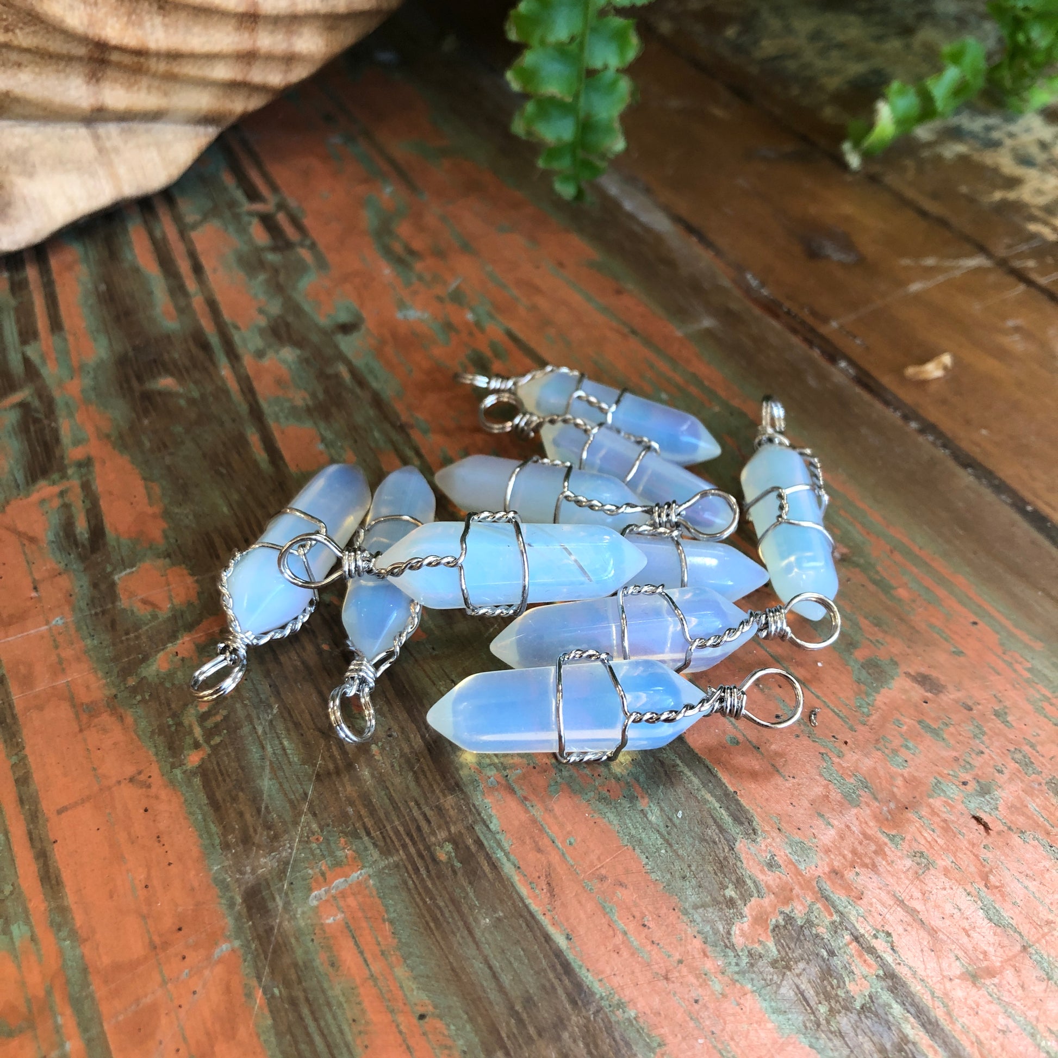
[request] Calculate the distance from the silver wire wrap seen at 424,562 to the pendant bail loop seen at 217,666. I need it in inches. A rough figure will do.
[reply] 1 in
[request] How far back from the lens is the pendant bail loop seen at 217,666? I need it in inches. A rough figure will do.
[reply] 6 in
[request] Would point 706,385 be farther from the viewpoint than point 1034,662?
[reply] Yes
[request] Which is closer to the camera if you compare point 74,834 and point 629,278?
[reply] Point 74,834
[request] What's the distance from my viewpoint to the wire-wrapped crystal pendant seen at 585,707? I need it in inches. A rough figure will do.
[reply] 5 in
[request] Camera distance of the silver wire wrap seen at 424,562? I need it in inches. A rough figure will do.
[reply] 5 in
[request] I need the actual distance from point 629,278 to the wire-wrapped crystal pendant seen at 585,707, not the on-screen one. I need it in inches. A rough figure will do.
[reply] 3 in
